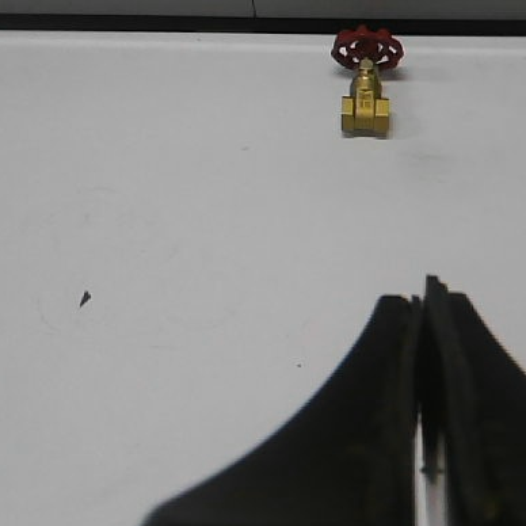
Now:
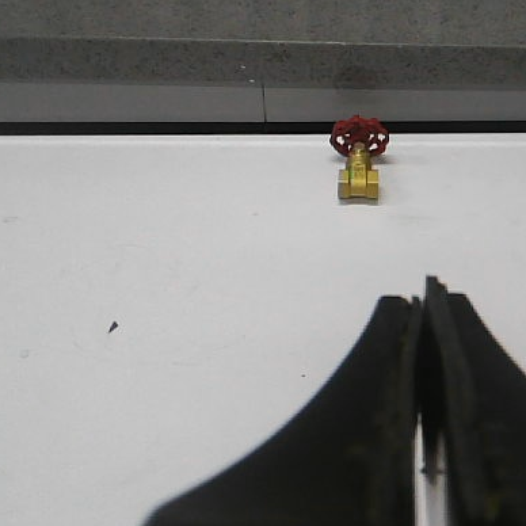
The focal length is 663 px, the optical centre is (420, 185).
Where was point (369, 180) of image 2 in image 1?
[377, 112]
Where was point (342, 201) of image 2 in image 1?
[345, 133]
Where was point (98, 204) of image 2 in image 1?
[60, 130]
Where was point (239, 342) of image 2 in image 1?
[228, 323]
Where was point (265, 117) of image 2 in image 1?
[254, 11]
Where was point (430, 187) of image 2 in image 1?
[450, 114]
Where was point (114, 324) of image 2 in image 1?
[86, 295]
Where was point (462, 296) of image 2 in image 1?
on the gripper
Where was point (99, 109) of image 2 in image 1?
[54, 0]
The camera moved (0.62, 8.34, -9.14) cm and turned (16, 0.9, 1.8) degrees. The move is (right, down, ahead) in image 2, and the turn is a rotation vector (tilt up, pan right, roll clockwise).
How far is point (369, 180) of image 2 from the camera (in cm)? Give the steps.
In image 1: (377, 112)
Lens distortion: small
With the camera's turn undone = (377, 112) rotated by (-16, -0.9, -1.8) degrees = (367, 300)
Disparity in y = 300 - 180 = 120 px
Pixels from centre = 300 - 185 = 115 px
Depth = (focal length · move down - pixels from centre · move ahead) / disparity = (663 · 8.34 - 115 · (-9.14)) / 120 = (5529.42 - (-1051.1)) / 120 = 6580.52 / 120 = 54.8 cm
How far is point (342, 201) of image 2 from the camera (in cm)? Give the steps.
In image 1: (345, 133)
Lens distortion: small
With the camera's turn undone = (345, 133) rotated by (-16, -0.9, -1.8) degrees = (334, 323)
Disparity in y = 323 - 201 = 122 px
Pixels from centre = 323 - 185 = 138 px
Depth = (focal length · move down - pixels from centre · move ahead) / disparity = (663 · 8.34 - 138 · (-9.14)) / 122 = (5529.42 - (-1261.32)) / 122 = 6790.74 / 122 = 55.7 cm
